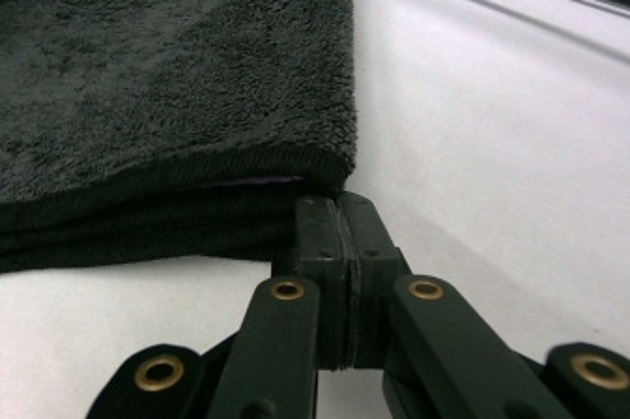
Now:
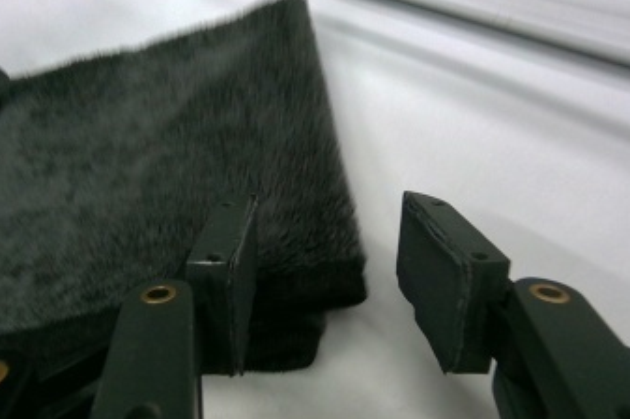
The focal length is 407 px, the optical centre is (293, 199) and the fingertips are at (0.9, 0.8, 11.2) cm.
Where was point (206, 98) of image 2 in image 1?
[229, 6]
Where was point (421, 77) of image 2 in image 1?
[456, 10]
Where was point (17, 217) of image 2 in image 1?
[28, 106]
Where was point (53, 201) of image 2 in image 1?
[64, 93]
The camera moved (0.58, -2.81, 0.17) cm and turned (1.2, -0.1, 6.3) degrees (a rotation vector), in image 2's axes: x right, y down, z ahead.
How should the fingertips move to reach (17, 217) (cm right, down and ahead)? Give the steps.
Same point in image 1: (28, 106)
Lens distortion: small
Without the rotation = (28, 106) rotated by (-1.2, 0.1, -6.3) degrees = (22, 144)
Shift in y = 144 - 217 = -73 px
Pixels from centre = 144 - 199 = -55 px
Depth = (focal length · move down - pixels from centre · move ahead) / shift = (407 · (-2.81) - (-55) · 0.17) / (-73) = (-1143.67 - (-9.35)) / (-73) = -1134.32 / (-73) = 15.5 cm
Right of the camera = (x - centre x) · depth / focal length = (17 - 293) · 15.5 / 407 = -10.5 cm
Down from the camera = (y - centre y) · depth / focal length = (217 - 199) · 15.5 / 407 = 0.7 cm
From the fingertips = (right, down, depth) - fingertips = (-10.5, 0.7, 15.5) - (0.9, 0.8, 11.2) = (-11.4, -0.1, 4.3) cm
If I closed now, would that point be between the fingertips? no
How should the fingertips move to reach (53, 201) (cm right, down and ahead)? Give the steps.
Same point in image 1: (64, 93)
Lens distortion: small
Without the rotation = (64, 93) rotated by (-1.2, 0.1, -6.3) degrees = (56, 128)
Shift in y = 128 - 201 = -73 px
Pixels from centre = 128 - 199 = -71 px
Depth = (focal length · move down - pixels from centre · move ahead) / shift = (407 · (-2.81) - (-71) · 0.17) / (-73) = (-1143.67 - (-12.07)) / (-73) = -1131.6 / (-73) = 15.5 cm
Right of the camera = (x - centre x) · depth / focal length = (53 - 293) · 15.5 / 407 = -9.1 cm
Down from the camera = (y - centre y) · depth / focal length = (201 - 199) · 15.5 / 407 = 0.1 cm
From the fingertips = (right, down, depth) - fingertips = (-9.1, 0.1, 15.5) - (0.9, 0.8, 11.2) = (-10.0, -0.7, 4.3) cm
If I closed now, would that point be between the fingertips? no
